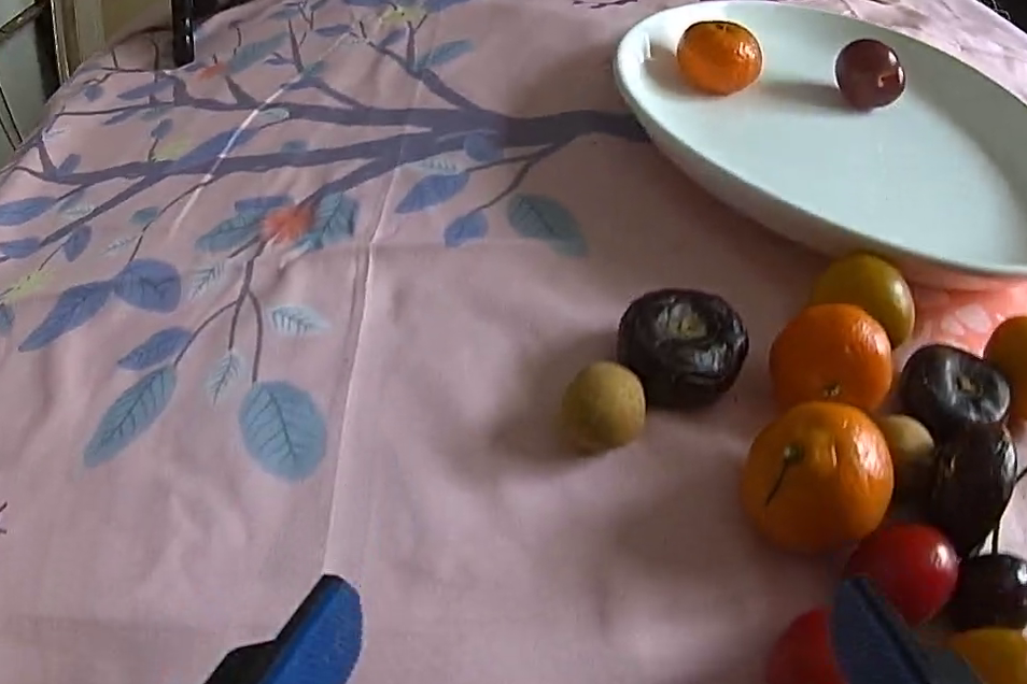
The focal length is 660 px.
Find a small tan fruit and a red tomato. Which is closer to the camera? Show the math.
Small tan fruit: pixel (606, 400), depth ≈ 18.4 cm
Red tomato: pixel (905, 560), depth ≈ 15.1 cm
Comparison: 15.1 < 18.4
Closer: red tomato
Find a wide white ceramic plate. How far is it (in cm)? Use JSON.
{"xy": [954, 182], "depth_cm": 29.0}
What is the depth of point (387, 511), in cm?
17.9
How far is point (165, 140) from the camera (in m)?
0.309
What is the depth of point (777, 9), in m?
0.350
